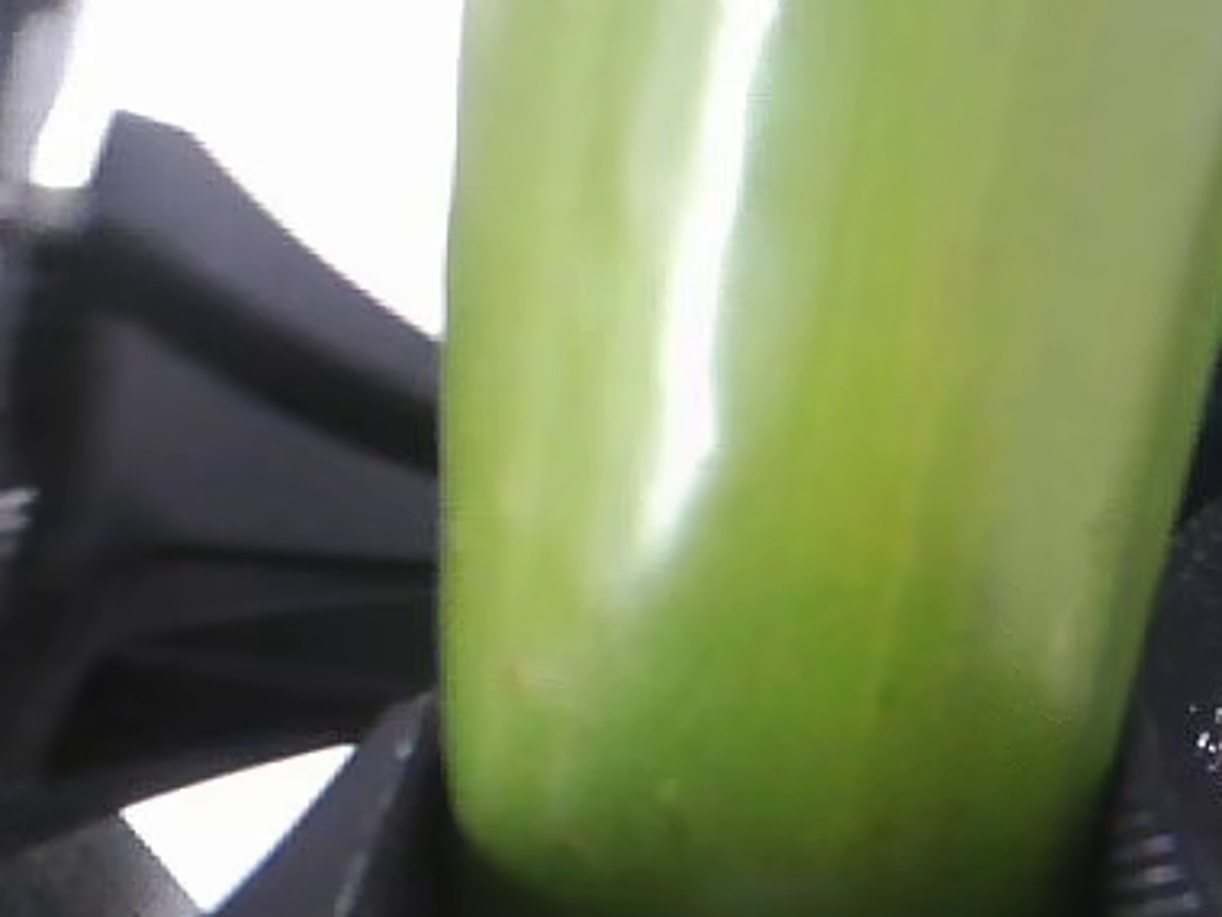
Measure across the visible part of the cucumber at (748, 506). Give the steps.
Physical size ≈ 4.4 cm
Edge pixels: (447, 487), (1166, 534)
Size in the image = √((1166 - 447)² + (534 - 487)²) = 721 px
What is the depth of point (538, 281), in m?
0.09
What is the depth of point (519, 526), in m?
0.09
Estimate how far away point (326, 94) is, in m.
0.47
